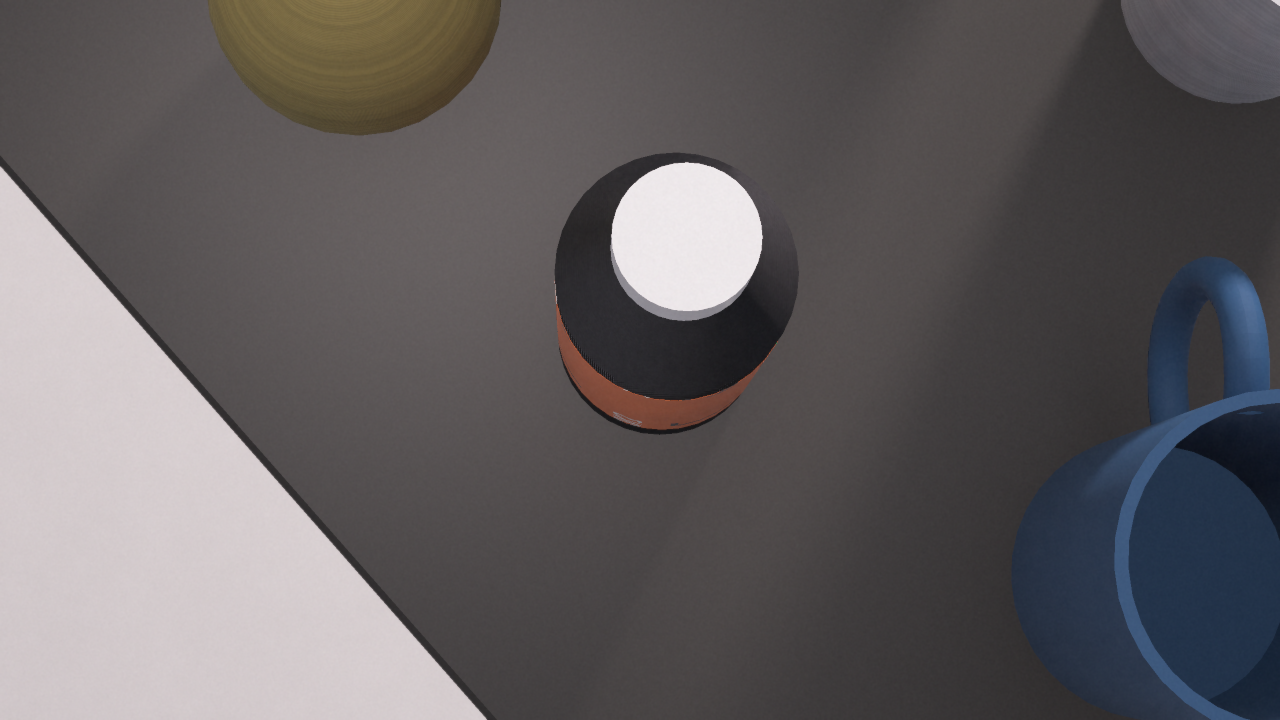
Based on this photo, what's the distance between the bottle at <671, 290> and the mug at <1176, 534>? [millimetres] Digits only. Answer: 195
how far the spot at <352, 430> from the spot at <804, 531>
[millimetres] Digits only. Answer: 121
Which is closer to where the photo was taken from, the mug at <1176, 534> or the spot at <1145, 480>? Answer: spot at <1145, 480>
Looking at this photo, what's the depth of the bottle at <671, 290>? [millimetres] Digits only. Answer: 417
